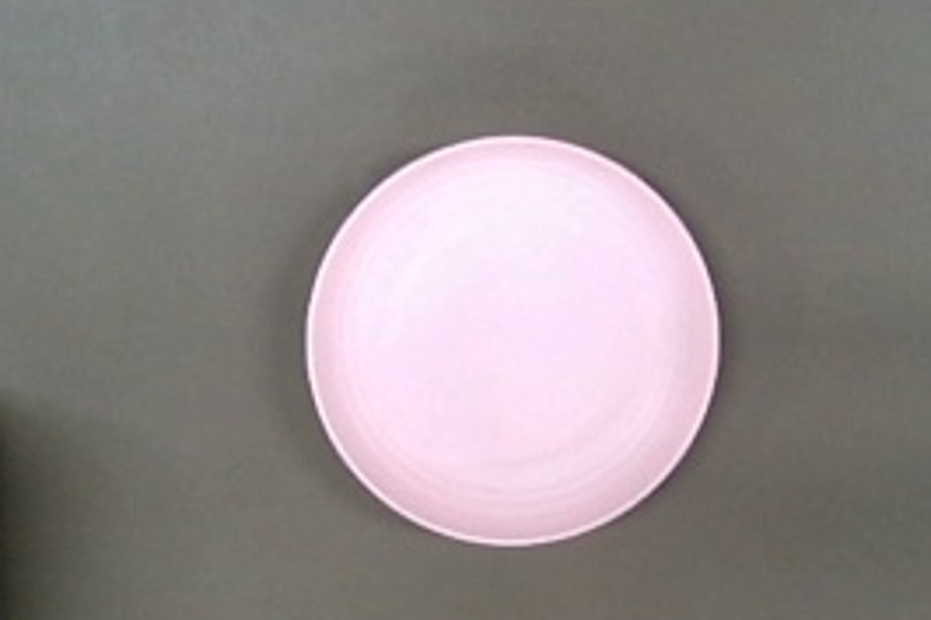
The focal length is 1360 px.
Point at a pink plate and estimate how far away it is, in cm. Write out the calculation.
Pixel: (512, 338)
Endpoints: (306, 341), (719, 341)
Size in the image = 719 - 306 = 413 px
Physical size ≈ 20.0 cm
Distance = focal length · physical size / size in the image = 1360 · 20.0 / 413 = 65.9 cm
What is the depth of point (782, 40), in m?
0.67
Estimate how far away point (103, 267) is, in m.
0.67
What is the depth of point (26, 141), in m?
0.66
